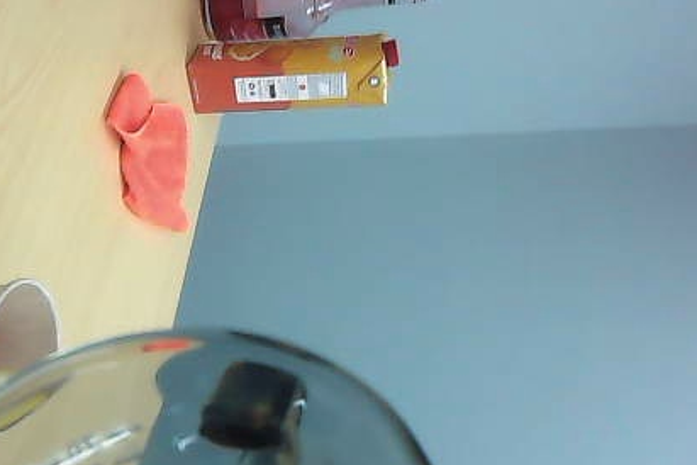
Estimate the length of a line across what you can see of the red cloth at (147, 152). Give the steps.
Physical span ≈ 12.7 cm
Edge pixels: (146, 85), (148, 219)
Span in the image = √((148 - 146)² + (219 - 85)²) = 134 px
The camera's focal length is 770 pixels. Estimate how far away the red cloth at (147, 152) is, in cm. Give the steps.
Depth = focal length · physical span / span in the image = 770 · 12.7 / 134 = 73.0 cm
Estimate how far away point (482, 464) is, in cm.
177.5
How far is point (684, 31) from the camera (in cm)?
209.5
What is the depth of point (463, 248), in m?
2.188
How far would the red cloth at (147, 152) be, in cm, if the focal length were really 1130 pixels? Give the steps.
Depth = focal length · physical span / span in the image = 1130 · 12.7 / 134 = 107.1 cm
